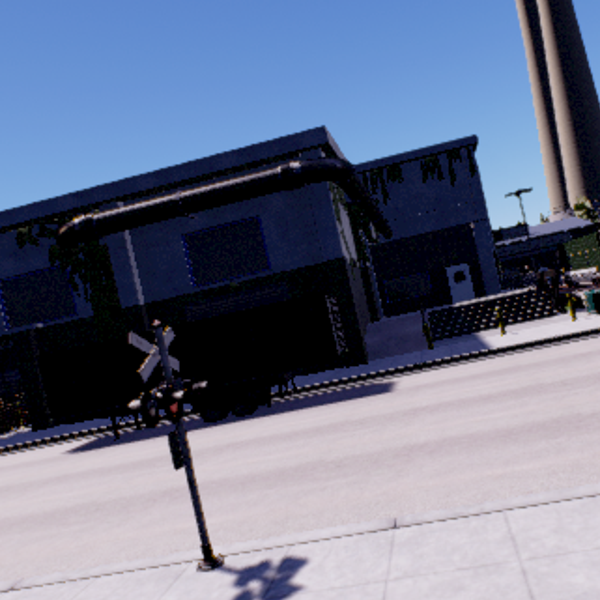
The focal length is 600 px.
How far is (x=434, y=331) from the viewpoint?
3158 centimetres

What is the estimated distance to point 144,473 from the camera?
14.7 meters

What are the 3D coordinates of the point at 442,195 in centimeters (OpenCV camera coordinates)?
(1353, -977, 5551)

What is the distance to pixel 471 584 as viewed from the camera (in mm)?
5047

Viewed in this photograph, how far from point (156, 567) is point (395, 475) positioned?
406cm

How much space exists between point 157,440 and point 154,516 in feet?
30.8

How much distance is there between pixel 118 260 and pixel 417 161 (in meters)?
35.0

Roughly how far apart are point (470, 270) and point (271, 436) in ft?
89.1

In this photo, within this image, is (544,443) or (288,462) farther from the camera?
(288,462)

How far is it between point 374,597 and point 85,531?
7227 mm

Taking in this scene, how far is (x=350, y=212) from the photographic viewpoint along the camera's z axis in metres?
36.8

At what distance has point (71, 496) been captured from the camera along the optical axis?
555 inches

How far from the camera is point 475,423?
11.9m

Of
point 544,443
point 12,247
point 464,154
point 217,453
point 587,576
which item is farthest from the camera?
point 464,154

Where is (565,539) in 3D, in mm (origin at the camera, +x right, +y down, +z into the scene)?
(2538, 2279, 5431)

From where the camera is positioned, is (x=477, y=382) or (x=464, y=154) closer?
(x=477, y=382)

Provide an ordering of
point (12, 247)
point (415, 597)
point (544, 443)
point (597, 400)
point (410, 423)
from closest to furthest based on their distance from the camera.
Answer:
point (415, 597) < point (544, 443) < point (597, 400) < point (410, 423) < point (12, 247)

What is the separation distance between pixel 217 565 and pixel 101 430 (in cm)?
1940

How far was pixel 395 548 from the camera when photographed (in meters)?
6.18

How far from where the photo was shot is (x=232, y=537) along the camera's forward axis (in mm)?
8593

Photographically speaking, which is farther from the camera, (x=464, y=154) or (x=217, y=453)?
(x=464, y=154)

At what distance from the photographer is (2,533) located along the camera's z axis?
12.1m

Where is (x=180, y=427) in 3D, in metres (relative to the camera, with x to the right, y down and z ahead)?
(-1.35, 1.48, 7.01)
